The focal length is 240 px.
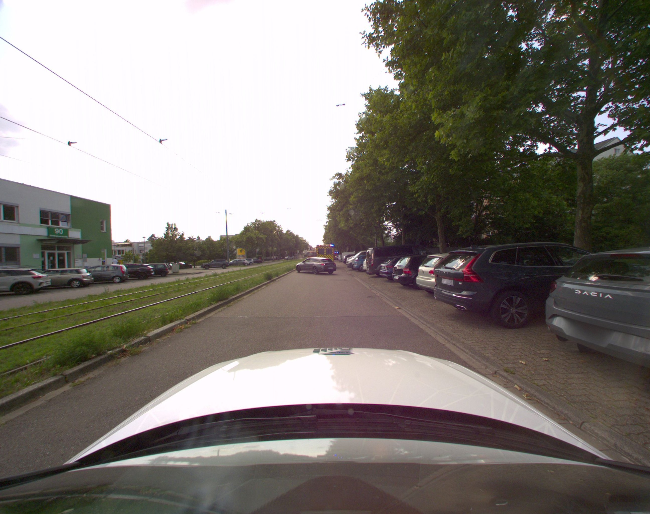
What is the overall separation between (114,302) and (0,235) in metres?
25.3

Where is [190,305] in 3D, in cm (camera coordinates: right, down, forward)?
(-391, 140, 684)

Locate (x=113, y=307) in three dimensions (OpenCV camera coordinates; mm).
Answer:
(-7131, 1693, 8025)

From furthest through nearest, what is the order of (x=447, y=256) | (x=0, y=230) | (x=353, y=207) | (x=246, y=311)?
(x=0, y=230), (x=353, y=207), (x=246, y=311), (x=447, y=256)

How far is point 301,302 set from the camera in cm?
811

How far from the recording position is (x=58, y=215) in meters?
26.9

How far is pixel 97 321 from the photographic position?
6170 millimetres

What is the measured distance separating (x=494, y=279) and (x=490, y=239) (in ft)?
77.4

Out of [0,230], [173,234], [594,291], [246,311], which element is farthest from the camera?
[173,234]

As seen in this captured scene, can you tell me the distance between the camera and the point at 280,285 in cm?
1271

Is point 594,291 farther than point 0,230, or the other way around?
point 0,230

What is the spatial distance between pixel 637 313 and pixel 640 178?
33.2 metres

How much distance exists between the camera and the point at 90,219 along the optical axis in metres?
30.4

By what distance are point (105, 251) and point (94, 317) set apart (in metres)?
35.1

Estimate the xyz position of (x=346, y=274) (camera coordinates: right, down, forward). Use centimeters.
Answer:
(146, 157, 2035)

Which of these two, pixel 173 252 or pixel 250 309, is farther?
pixel 173 252

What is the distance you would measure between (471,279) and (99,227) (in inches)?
1675

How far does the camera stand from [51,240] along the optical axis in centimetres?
2503

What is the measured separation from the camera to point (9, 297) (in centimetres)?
1369

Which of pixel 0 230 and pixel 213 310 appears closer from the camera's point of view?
pixel 213 310

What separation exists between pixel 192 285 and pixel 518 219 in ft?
90.4

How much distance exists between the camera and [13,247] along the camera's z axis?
22793mm

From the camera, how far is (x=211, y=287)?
12.1 metres
